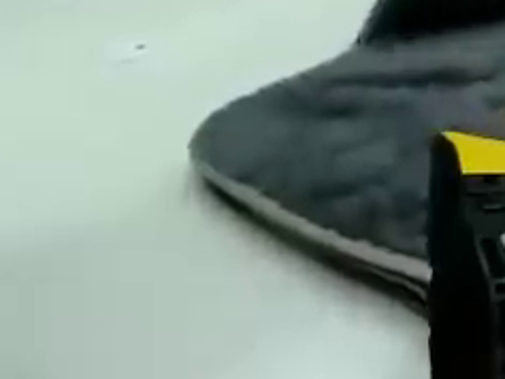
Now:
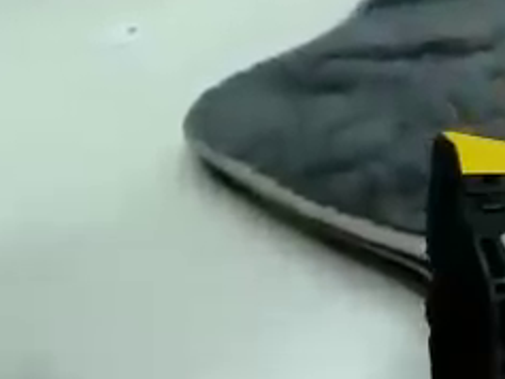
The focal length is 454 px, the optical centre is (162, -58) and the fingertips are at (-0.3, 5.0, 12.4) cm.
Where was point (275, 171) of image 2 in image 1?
[279, 194]
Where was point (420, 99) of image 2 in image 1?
[423, 126]
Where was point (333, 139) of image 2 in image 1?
[337, 163]
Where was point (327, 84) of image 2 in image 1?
[332, 109]
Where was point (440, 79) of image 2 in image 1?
[442, 108]
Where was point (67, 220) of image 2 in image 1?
[71, 232]
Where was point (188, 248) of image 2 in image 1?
[191, 265]
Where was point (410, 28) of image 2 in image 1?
[414, 55]
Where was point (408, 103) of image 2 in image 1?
[410, 129]
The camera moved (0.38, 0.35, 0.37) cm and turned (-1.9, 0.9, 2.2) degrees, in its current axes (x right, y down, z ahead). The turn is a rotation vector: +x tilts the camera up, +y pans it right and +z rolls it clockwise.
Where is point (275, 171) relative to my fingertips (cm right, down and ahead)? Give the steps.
Match in image 1: (279, 194)
Lens distortion: too large to triangulate
Depth ≈ 16.8 cm
Right of the camera ≈ 4.7 cm
Down from the camera ≈ 9.6 cm
From the fingertips = (right, down, depth) - fingertips = (4.7, 9.6, 16.8) - (-0.3, 5.0, 12.4) = (5.0, 4.6, 4.4) cm
Between the fingers? no
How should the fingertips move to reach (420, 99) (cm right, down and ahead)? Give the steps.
Match in image 1: (423, 126)
Lens distortion: too large to triangulate
Depth ≈ 18.0 cm
Right of the camera ≈ 12.2 cm
Down from the camera ≈ 7.4 cm
From the fingertips = (right, down, depth) - fingertips = (12.2, 7.4, 18.0) - (-0.3, 5.0, 12.4) = (12.5, 2.4, 5.6) cm
Between the fingers? no
